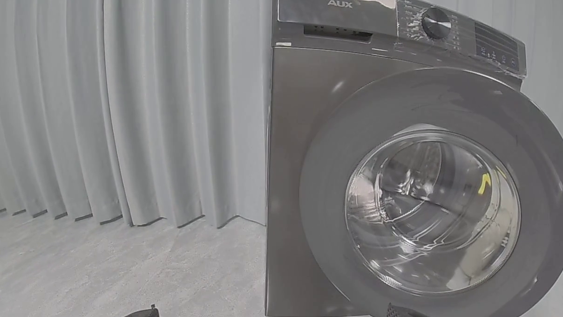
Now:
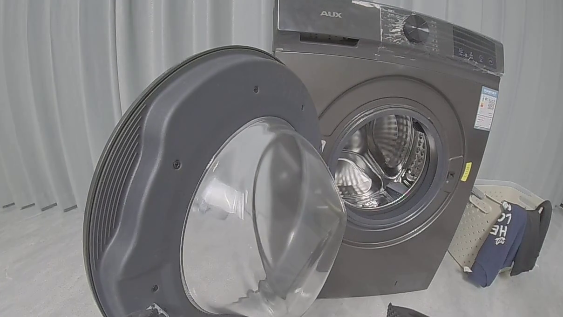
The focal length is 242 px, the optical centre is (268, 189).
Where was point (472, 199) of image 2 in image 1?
[488, 212]
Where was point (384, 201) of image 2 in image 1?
[392, 212]
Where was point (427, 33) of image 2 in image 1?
[448, 28]
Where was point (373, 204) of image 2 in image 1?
[381, 217]
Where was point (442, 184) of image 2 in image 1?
[458, 197]
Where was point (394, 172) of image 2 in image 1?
[402, 179]
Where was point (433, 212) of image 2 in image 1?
[447, 227]
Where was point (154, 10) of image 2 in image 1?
[144, 6]
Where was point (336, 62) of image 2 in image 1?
[346, 60]
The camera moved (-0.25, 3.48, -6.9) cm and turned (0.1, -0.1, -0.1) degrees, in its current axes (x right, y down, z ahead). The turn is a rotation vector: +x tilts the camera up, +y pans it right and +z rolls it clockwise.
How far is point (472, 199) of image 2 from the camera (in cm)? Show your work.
Same point in image 1: (488, 212)
Lens distortion: too large to triangulate
Depth ~ 80.7 cm
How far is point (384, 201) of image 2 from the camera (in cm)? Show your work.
Same point in image 1: (392, 212)
Lens distortion: too large to triangulate
Depth ~ 70.6 cm
